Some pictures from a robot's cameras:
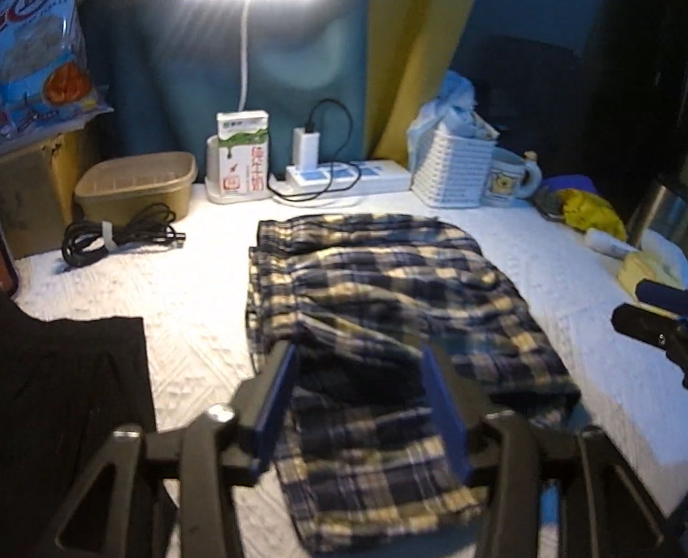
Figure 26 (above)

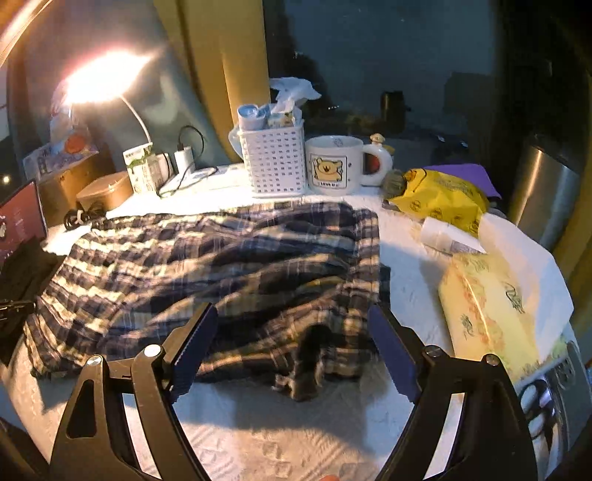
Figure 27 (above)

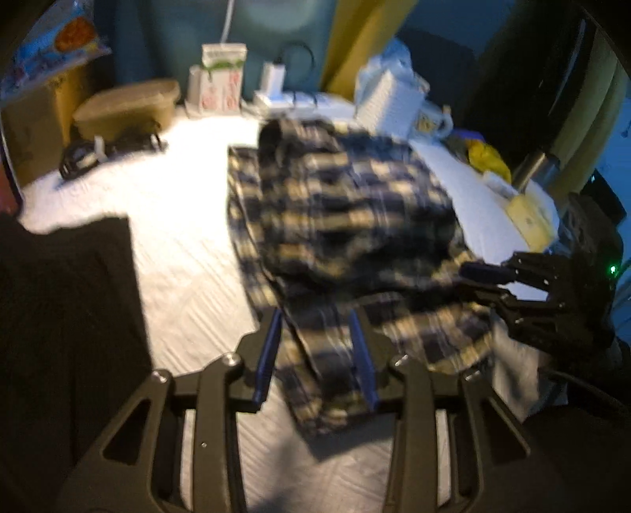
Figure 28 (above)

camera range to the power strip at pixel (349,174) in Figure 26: 47 cm
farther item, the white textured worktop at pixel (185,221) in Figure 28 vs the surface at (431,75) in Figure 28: The surface at (431,75) in Figure 28
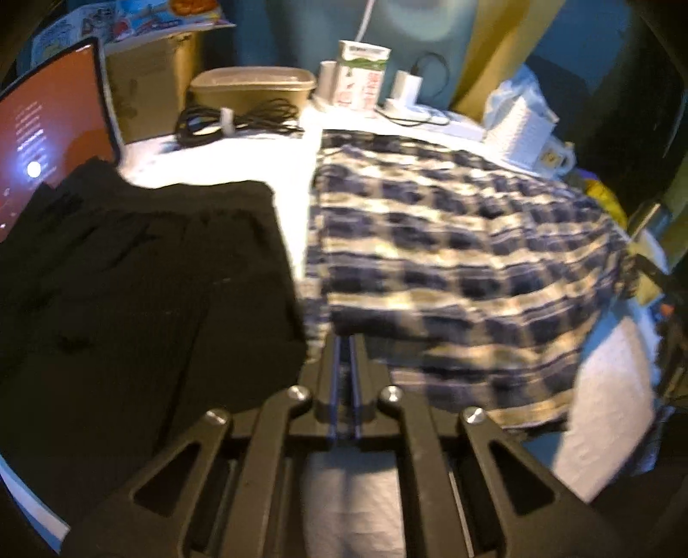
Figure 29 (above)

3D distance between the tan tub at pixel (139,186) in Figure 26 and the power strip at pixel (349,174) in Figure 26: 29 cm
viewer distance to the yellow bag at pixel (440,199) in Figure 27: 23 cm
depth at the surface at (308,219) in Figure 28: 17 cm
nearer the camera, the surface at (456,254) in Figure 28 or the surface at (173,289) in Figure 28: The surface at (173,289) in Figure 28
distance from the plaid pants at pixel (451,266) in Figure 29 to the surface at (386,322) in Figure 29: 7 cm
